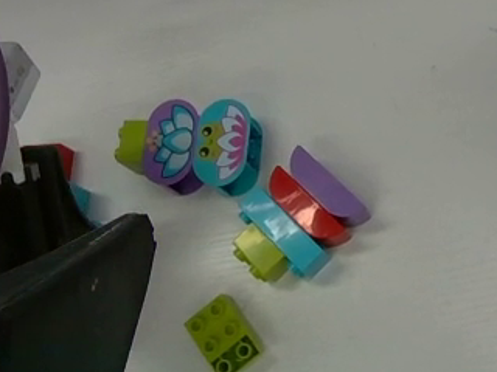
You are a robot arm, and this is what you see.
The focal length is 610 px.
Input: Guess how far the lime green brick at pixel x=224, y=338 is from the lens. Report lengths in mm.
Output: 385 mm.
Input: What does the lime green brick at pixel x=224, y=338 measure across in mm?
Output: 34 mm.
